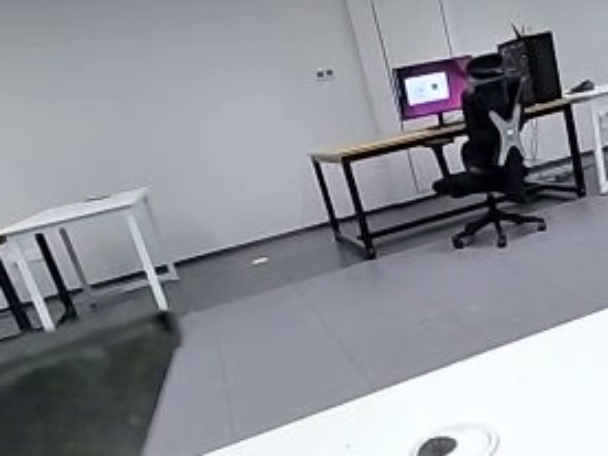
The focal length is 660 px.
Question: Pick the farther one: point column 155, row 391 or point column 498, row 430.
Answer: point column 498, row 430

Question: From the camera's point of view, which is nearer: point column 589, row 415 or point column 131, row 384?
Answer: point column 131, row 384

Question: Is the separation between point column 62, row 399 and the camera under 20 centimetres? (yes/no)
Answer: yes

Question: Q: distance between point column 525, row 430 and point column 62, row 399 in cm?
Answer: around 39.3 centimetres

